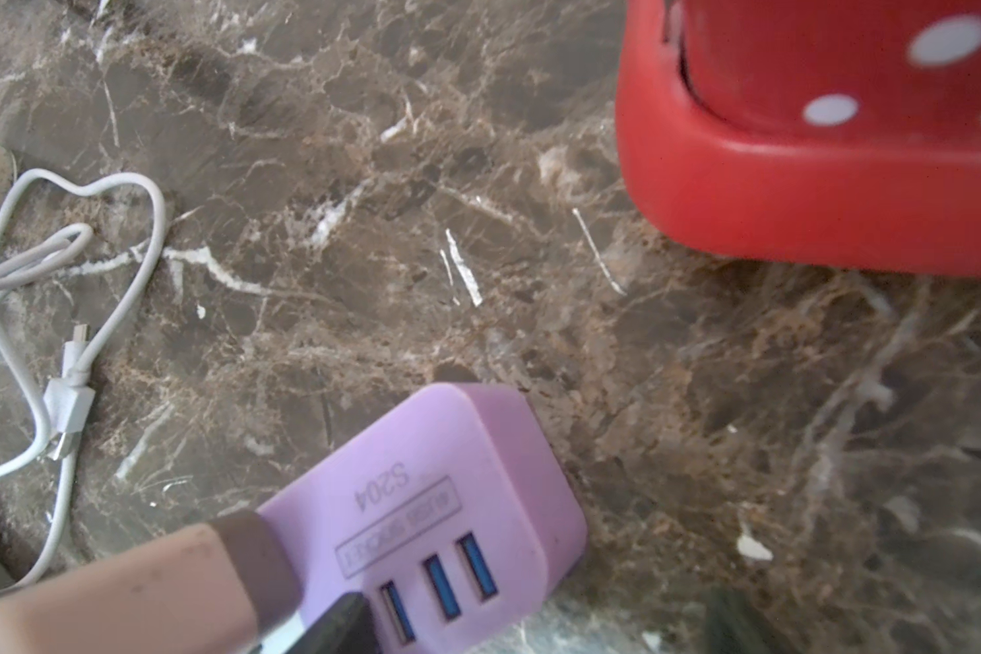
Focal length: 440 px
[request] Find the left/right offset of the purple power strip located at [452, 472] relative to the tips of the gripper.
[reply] left: 1.9 cm
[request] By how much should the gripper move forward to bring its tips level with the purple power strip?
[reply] 1.1 cm
